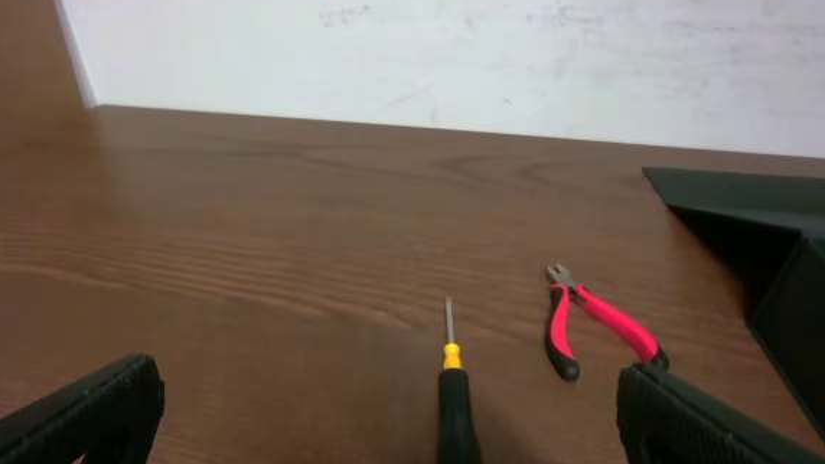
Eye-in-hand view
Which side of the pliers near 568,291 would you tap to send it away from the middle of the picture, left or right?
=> Left
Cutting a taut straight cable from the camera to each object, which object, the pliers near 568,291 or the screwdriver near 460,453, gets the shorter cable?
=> The screwdriver
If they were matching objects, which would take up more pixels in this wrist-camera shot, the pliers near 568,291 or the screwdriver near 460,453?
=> The screwdriver
